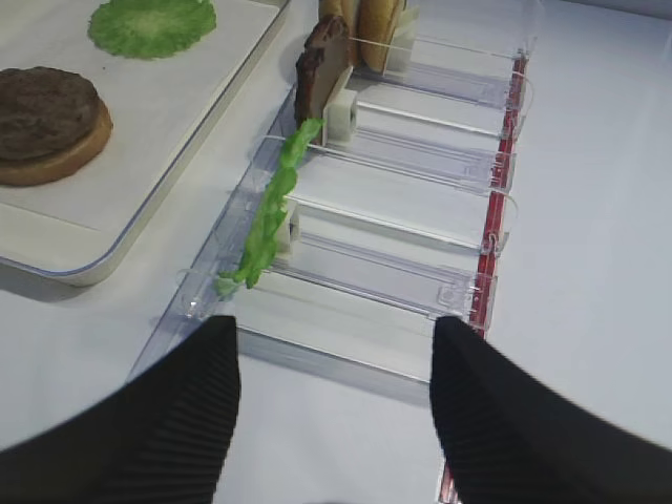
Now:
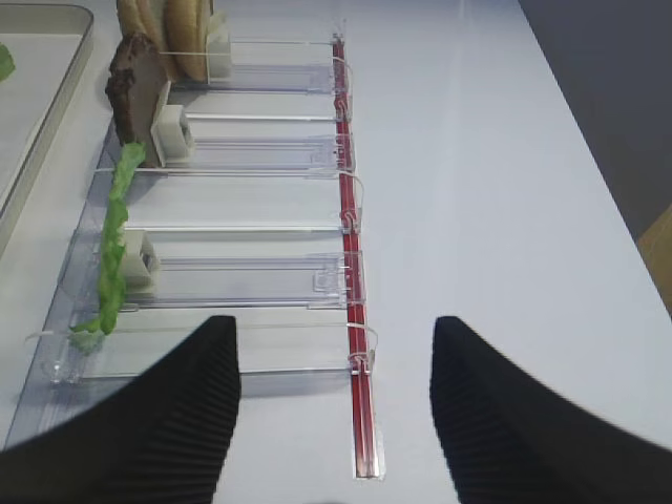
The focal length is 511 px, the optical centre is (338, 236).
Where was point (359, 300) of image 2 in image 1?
[482, 326]
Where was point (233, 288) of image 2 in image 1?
[361, 277]
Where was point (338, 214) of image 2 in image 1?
[481, 233]
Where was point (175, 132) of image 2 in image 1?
[344, 116]
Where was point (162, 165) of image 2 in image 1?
[323, 144]
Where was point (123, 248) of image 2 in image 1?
[284, 214]
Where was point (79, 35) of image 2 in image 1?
[277, 7]
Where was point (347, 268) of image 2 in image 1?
[476, 289]
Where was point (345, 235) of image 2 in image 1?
[483, 256]
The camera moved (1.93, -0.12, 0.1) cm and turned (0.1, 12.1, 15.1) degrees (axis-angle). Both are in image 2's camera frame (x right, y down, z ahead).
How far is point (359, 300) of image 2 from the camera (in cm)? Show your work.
Match in image 1: (482, 326)
Lens distortion: small
Corrected for the turn = (482, 326) rotated by (-0.1, -12.1, -15.1) degrees = (389, 298)
Parallax in x = 389 - 359 = 30 px
Pixels from centre = 389 - 338 = 51 px
Depth = (focal length * move right - pixels from centre * move ahead) / parallax = (511 * 1.93 - 51 * 0.1) / 30 = (986.23 - 5.1) / 30 = 981.13 / 30 = 32.7 cm
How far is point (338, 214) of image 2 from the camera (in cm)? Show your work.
Match in image 1: (481, 233)
Lens distortion: small
Corrected for the turn = (481, 233) rotated by (-0.1, -12.1, -15.1) degrees = (365, 212)
Parallax in x = 365 - 338 = 27 px
Pixels from centre = 365 - 338 = 27 px
Depth = (focal length * move right - pixels from centre * move ahead) / parallax = (511 * 1.93 - 27 * 0.1) / 27 = (986.23 - 2.7) / 27 = 983.53 / 27 = 36.4 cm
